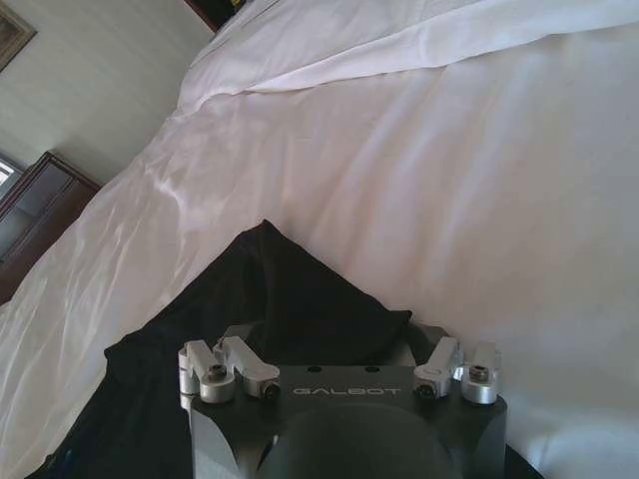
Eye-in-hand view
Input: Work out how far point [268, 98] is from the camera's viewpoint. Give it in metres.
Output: Estimated at 0.60 m.
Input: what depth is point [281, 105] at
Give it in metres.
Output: Maybe 0.54 m.
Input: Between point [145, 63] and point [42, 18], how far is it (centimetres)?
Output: Estimated: 67 cm.
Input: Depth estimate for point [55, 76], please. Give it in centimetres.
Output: Somewhere near 278 cm.
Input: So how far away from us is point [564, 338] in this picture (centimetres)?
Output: The camera is 15 cm from point [564, 338].
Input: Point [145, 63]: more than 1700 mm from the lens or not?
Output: Yep.
